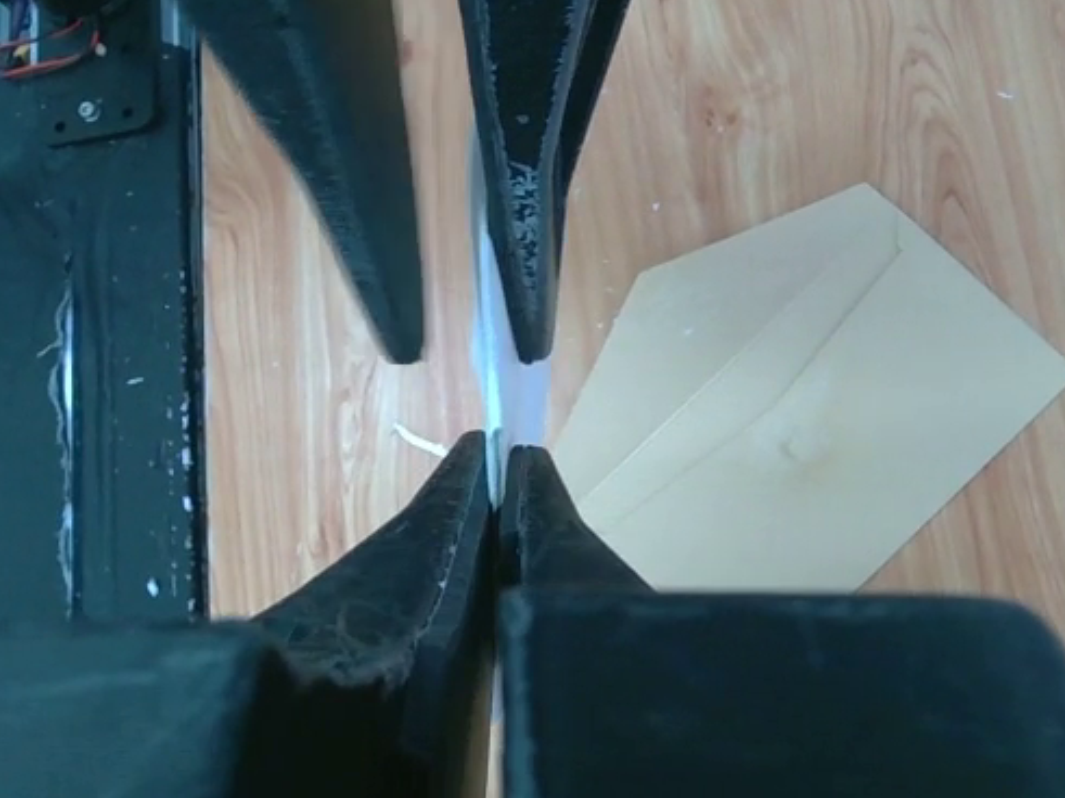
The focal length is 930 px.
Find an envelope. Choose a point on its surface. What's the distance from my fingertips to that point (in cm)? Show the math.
Where the fingertips would meet: pixel (504, 463), depth ≈ 14.9 cm
Envelope: pixel (816, 382), depth ≈ 42.7 cm
Ahead = object depth − fingertip depth = 42.7 − 14.9 = 27.8 cm
Right of the fingertips ≈ 13.2 cm
Down from the fingertips ≈ -0.3 cm
Distance = √(ahead² + right² + down²) = √(27.8² + 13.2² + (-0.3)²) = 30.8 cm
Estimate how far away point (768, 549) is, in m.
0.41
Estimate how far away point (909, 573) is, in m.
0.40
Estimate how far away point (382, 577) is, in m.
0.09
